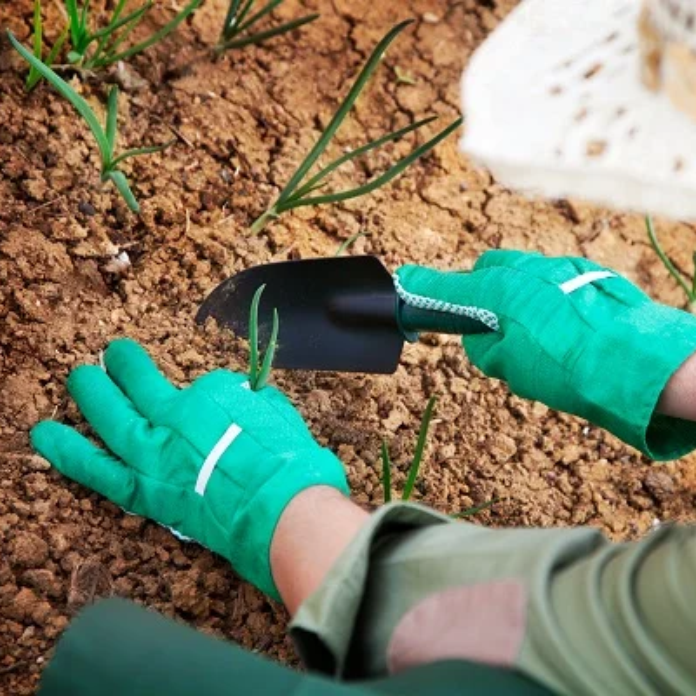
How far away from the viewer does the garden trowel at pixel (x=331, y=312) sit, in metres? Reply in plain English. From the lens, the garden trowel at pixel (x=331, y=312) is about 1.155 m away.
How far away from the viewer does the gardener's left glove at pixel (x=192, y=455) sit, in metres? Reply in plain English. From the lens, the gardener's left glove at pixel (x=192, y=455) is about 1.046 m away.
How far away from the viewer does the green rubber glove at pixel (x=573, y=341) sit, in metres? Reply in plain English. From the lens, the green rubber glove at pixel (x=573, y=341) is about 1.119 m away.
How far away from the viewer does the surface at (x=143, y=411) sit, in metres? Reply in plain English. From the lens, the surface at (x=143, y=411) is about 1.080 m away.
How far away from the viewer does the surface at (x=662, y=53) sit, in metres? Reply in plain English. From the lens, the surface at (x=662, y=53) is about 0.808 m away.
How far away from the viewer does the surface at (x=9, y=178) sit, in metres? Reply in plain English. From the lens, the surface at (x=9, y=178) is about 1.131 m away.
